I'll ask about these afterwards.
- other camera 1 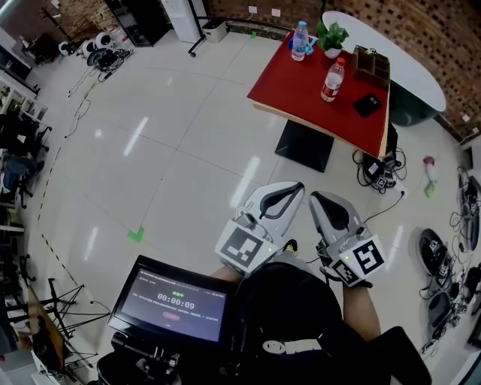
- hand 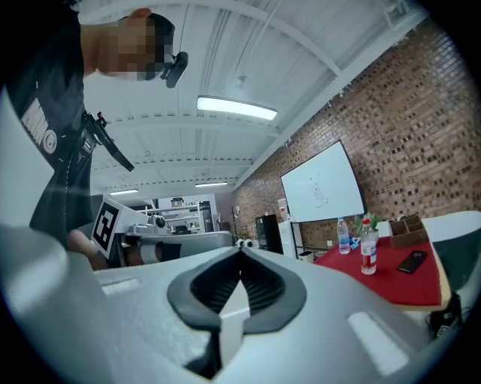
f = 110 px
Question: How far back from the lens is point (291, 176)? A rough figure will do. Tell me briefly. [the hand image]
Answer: Measured from the camera, point (291, 176) is 189cm away.

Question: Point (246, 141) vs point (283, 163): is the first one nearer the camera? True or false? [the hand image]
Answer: false

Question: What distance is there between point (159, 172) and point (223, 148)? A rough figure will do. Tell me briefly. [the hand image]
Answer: Straight-line distance, point (159, 172) to point (223, 148): 241cm.

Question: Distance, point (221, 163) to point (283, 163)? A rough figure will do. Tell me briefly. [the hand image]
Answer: The segment joining point (221, 163) and point (283, 163) has a length of 193cm.

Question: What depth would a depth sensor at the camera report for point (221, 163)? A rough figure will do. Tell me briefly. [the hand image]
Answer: The z-distance from the camera to point (221, 163) is 353cm.

